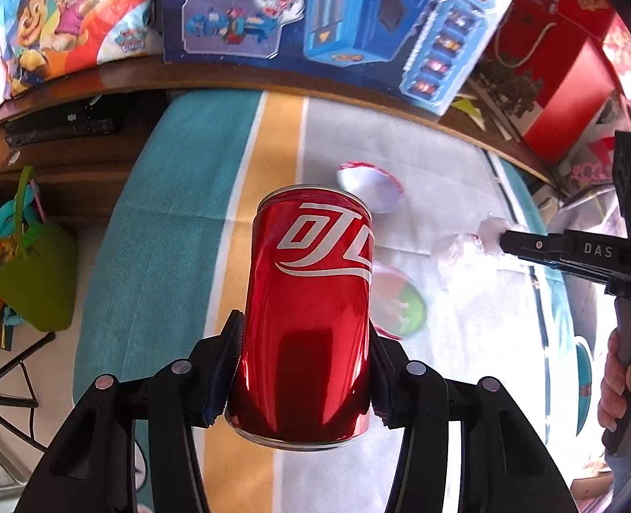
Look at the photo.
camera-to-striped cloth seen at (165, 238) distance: 17.9 cm
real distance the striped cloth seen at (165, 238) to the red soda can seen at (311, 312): 15.0 cm
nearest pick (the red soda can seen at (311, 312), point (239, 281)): the red soda can seen at (311, 312)
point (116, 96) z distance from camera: 35.0 cm
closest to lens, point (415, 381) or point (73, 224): point (415, 381)
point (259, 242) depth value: 9.5 cm
